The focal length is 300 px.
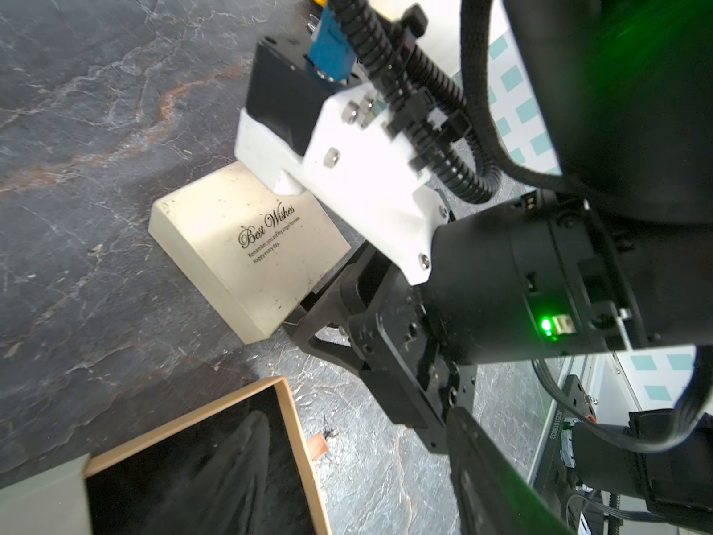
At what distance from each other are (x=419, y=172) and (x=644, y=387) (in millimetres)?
739

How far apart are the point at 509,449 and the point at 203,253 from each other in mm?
328

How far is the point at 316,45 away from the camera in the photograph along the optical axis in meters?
0.096

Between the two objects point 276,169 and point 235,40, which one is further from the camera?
point 235,40

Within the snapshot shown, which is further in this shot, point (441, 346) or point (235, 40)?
point (235, 40)

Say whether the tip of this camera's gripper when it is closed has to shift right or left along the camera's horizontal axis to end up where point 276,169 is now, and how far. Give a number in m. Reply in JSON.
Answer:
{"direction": "left", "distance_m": 0.031}

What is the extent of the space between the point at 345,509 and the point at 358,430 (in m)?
0.041

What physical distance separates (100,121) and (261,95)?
0.122 metres

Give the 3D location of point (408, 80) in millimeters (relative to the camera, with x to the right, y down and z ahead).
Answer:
(17, -56, 95)

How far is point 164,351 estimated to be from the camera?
152 mm

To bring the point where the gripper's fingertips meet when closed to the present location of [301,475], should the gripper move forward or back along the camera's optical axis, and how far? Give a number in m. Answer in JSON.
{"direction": "forward", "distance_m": 0.059}

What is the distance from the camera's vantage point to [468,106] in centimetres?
9.5

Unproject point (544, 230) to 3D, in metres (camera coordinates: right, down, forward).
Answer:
(0.059, -0.011, 0.093)

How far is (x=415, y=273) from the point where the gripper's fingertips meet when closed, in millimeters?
52

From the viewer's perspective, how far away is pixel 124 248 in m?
0.152

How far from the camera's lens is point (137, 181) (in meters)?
0.163

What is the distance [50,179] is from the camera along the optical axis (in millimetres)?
141

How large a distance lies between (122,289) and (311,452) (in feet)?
0.407

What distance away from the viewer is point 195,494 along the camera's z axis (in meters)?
0.065

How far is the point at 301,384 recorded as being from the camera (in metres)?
0.190

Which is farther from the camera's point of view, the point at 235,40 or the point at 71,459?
the point at 235,40

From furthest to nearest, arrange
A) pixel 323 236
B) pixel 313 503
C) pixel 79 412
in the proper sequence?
pixel 323 236 → pixel 313 503 → pixel 79 412

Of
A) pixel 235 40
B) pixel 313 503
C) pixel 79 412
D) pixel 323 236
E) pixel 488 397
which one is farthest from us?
pixel 488 397

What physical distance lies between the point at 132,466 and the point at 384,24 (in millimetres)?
174

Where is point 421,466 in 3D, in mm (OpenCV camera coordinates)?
(50, 141, 231)

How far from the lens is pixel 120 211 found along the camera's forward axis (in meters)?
0.155

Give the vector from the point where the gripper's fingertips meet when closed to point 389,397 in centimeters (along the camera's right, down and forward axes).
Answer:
(1.2, -0.5, 1.1)
